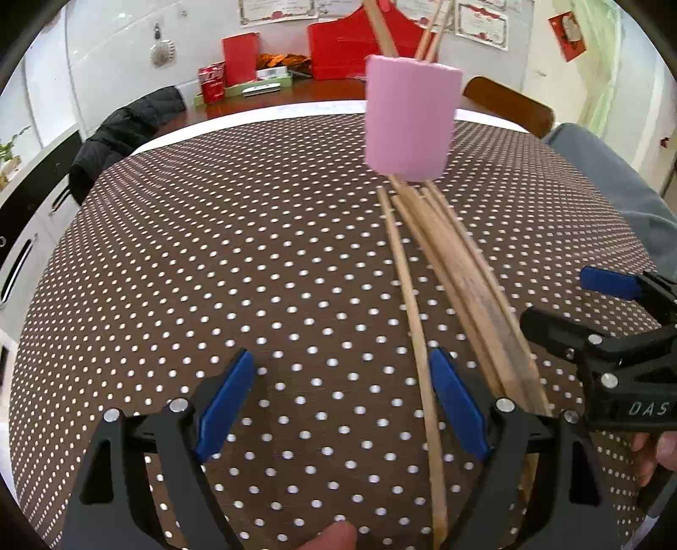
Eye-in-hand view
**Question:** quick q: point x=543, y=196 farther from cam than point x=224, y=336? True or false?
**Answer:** True.

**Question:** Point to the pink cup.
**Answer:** x=408, y=119

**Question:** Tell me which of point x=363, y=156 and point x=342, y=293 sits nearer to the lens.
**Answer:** Point x=342, y=293 sits closer.

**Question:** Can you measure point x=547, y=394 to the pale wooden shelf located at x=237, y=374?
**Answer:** I don't see any pale wooden shelf in this image.

